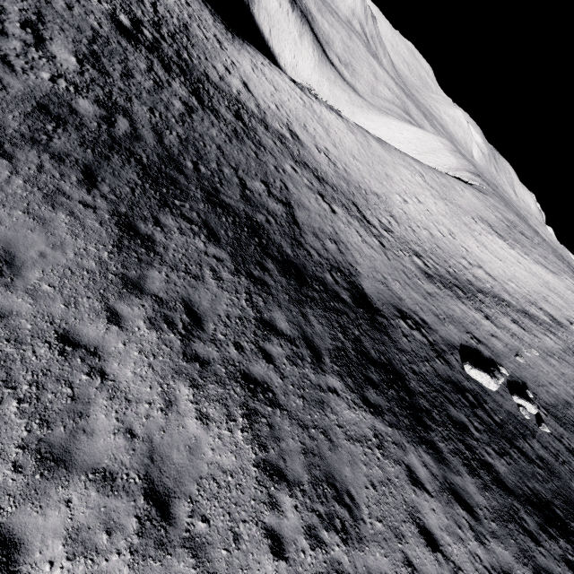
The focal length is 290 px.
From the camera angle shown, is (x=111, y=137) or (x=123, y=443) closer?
(x=123, y=443)

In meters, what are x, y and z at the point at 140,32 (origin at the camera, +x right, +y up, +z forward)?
(-9.75, 16.90, 19.08)

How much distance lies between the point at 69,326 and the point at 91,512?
3535 mm

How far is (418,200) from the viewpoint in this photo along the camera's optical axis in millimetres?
34250

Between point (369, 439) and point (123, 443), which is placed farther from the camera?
point (369, 439)

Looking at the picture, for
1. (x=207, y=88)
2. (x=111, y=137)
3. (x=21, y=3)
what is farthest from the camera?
(x=207, y=88)

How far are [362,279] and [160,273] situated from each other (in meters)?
11.1

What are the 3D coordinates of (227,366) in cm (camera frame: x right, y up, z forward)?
(-157, -209, 754)

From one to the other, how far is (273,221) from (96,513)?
12703mm

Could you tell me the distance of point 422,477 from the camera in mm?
8125

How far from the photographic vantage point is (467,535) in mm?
7477

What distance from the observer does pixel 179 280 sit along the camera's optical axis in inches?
341

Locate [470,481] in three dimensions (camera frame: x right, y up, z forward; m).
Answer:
(5.70, -6.03, 8.91)

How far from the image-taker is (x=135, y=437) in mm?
5504

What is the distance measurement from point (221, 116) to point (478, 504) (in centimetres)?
2372

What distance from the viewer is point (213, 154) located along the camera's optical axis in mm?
15586

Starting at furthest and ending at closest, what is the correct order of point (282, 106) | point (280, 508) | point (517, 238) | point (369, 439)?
point (517, 238) → point (282, 106) → point (369, 439) → point (280, 508)

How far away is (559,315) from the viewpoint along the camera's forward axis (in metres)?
27.4

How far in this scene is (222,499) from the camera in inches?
217

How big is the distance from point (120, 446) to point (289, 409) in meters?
3.90

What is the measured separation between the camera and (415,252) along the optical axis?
24688 mm

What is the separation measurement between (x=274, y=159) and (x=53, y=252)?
686 inches

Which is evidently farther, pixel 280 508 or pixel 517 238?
pixel 517 238
